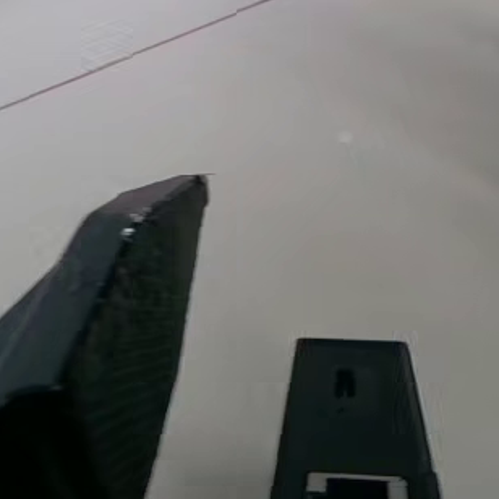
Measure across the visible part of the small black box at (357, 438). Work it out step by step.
Real span ≈ 2.4 cm
Opposite edges: (281, 438), (426, 438)
Span in pixels = 426 - 281 = 145 px
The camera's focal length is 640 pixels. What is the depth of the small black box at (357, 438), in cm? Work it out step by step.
Distance = focal length * real span / span in pixels = 640 * 2.4 / 145 = 10.6 cm
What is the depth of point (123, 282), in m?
0.07
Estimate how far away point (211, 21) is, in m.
0.30
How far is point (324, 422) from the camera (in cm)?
10.8
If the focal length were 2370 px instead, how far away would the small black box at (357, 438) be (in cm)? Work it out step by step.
Distance = focal length * real span / span in pixels = 2370 * 2.4 / 145 = 39.2 cm
